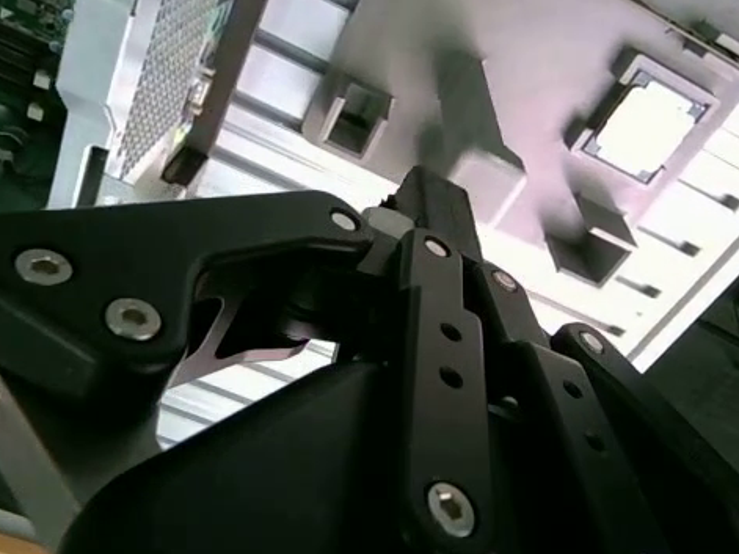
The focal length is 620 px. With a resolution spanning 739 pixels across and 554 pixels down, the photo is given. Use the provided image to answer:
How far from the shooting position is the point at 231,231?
10.0 centimetres

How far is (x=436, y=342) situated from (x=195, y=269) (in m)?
0.037

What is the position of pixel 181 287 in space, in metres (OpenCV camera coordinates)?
(-0.025, 0.001, 0.084)

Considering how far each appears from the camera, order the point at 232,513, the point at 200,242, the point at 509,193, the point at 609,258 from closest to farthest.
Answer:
the point at 232,513, the point at 200,242, the point at 509,193, the point at 609,258

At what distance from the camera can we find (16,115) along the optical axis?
1.185 feet

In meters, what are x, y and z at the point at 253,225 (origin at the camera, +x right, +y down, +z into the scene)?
(-0.019, -0.009, 0.104)

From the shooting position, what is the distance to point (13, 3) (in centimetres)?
32.5

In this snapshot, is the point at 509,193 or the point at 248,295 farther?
the point at 509,193

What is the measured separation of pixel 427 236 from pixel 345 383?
0.152 ft

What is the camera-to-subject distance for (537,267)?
0.423 metres

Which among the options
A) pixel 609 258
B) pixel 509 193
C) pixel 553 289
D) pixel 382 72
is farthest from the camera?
pixel 553 289

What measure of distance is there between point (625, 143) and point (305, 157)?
0.191 m

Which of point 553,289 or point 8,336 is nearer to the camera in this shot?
point 8,336

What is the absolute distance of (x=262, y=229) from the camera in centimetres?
10.4

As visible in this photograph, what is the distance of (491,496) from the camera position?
7.1 centimetres

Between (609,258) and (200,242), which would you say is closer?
(200,242)

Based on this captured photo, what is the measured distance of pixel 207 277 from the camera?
0.094 m

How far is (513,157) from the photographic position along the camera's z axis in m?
0.233

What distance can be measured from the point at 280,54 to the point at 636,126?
20.6cm

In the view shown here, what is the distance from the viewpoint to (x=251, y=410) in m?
0.077

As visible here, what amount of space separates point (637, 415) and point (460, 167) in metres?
0.137

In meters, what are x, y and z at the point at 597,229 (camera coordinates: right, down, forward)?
(0.130, -0.027, 0.352)
